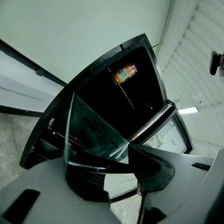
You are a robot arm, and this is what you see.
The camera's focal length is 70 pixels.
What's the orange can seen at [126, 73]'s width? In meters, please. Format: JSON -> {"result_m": 0.050}
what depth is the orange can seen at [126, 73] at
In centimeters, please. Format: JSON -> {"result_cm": 28.1}
